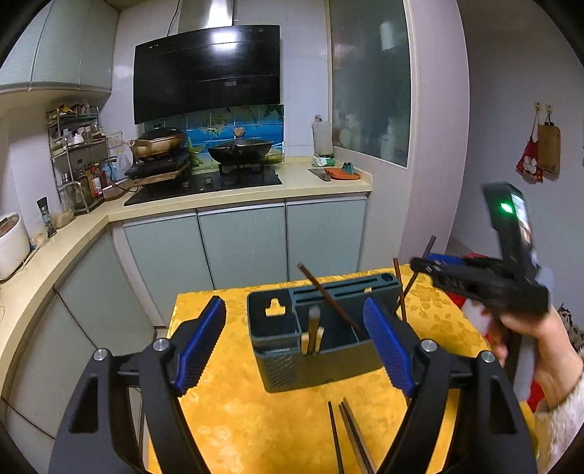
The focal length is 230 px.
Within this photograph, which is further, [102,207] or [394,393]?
[102,207]

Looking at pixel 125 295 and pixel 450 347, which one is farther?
pixel 125 295

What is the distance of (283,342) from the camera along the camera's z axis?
0.757ft

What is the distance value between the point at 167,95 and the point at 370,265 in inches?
55.69

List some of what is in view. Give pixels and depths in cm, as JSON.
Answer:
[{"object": "dark utensil holder", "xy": [316, 340], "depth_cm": 20.6}, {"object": "yellow table", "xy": [234, 410], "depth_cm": 27.0}]

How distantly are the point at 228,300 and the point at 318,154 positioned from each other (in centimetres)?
111.6

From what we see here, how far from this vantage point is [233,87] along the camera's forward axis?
3.337 feet

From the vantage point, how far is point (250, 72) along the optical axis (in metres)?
0.991

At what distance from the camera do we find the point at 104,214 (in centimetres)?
76.4

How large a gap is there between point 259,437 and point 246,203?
807mm

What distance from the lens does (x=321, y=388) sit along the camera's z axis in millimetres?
309

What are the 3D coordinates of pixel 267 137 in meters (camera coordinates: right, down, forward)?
(-0.149, -0.617, 1.314)

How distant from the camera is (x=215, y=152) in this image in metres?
0.964

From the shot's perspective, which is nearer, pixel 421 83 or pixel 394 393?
pixel 394 393

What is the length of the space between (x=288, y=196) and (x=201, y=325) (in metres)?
0.858

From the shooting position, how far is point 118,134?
103.4 centimetres

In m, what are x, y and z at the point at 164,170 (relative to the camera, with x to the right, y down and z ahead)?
(-0.572, -0.302, 0.878)

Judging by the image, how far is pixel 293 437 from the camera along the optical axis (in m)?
0.233
